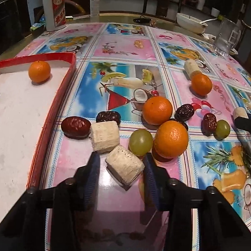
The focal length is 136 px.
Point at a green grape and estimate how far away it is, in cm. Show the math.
Position in the image: (141, 142)
Edges: (131, 134), (150, 150)
Apparent span = sqrt((150 - 131)^2 + (150 - 134)^2) = 25 px
Physical span ≈ 2.3 cm
Depth = focal length * physical span / apparent span = 136 * 2.3 / 25 = 12.5 cm
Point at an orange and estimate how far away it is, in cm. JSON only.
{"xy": [171, 138], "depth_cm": 11.1}
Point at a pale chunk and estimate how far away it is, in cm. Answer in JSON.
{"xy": [124, 166], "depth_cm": 9.8}
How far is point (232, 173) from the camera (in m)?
0.122
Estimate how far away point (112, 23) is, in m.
0.397
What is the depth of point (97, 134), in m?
0.117
